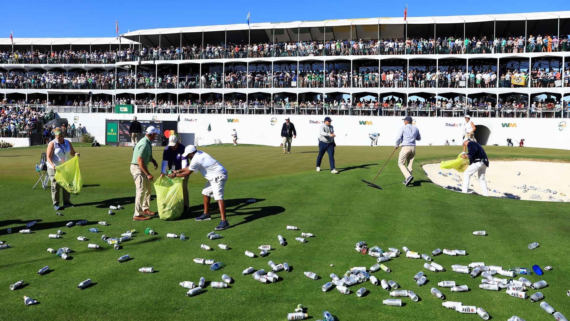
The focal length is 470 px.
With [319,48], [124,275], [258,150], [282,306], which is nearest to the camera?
[282,306]

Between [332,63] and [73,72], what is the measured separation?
36.0 m

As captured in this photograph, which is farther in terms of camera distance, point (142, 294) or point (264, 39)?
point (264, 39)

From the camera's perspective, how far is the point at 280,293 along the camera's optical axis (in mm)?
6664

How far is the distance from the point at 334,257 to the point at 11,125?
45975 millimetres

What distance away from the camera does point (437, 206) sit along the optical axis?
41.0 ft

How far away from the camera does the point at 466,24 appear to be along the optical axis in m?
48.8

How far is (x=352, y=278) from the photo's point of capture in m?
7.04

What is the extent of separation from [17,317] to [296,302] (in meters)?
3.46

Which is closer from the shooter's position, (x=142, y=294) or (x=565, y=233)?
(x=142, y=294)

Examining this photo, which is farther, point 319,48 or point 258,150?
point 319,48

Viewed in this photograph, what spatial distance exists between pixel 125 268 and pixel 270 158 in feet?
50.7

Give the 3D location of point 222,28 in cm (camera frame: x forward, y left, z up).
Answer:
(5456, 717, 1511)

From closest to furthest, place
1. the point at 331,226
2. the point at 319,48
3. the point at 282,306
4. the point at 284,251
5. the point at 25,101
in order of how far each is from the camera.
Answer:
1. the point at 282,306
2. the point at 284,251
3. the point at 331,226
4. the point at 319,48
5. the point at 25,101

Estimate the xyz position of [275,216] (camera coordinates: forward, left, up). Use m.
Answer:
(11.44, 0.23, -1.34)

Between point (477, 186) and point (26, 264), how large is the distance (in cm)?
1529

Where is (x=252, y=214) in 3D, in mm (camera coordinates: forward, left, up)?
(11578, 803, -1317)

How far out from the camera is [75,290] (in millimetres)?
6672

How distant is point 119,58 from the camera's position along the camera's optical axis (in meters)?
59.2

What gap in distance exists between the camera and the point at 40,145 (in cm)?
4438

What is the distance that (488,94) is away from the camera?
4578 centimetres

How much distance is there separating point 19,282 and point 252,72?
49121 millimetres

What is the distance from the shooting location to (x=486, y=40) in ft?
150
